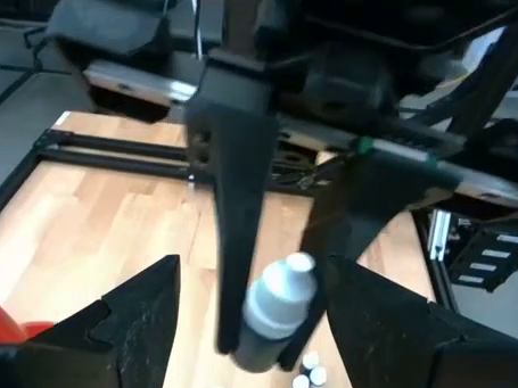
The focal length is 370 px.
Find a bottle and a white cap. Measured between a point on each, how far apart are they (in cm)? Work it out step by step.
Bottle: pixel (281, 291), depth ≈ 9.9 cm
White cap: pixel (299, 385), depth ≈ 42.1 cm
Gap across the image ≈ 19.5 cm
Depth gap = 42.1 - 9.9 = 32.2 cm
Distance = √(gap across the image² + depth gap²) = √(19.5² + 32.2²) = 37.6 cm
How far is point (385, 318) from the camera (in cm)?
7.2
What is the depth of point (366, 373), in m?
0.081
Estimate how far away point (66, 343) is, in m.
0.058
